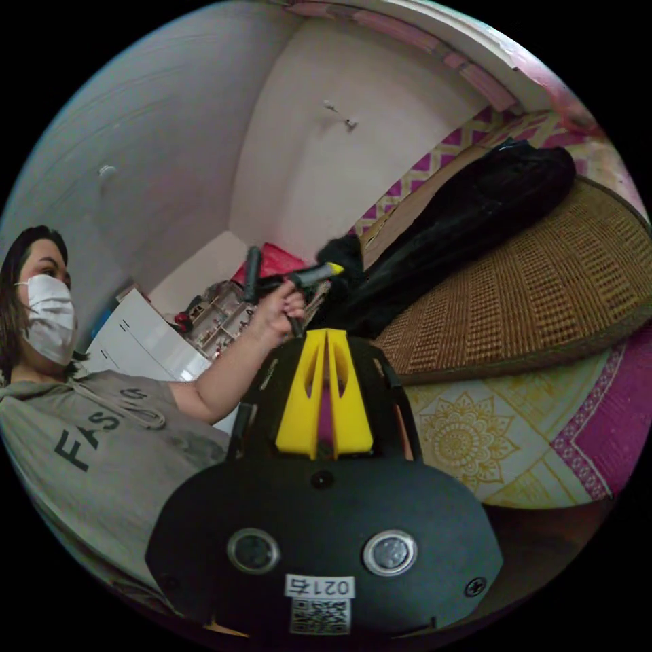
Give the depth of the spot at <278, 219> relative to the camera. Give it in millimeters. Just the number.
3263
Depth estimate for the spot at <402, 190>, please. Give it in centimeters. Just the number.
191.4
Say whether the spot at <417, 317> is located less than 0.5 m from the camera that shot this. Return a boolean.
True
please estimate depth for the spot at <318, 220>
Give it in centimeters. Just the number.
294.4
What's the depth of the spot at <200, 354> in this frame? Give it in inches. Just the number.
112.6
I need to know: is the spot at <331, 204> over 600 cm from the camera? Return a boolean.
False
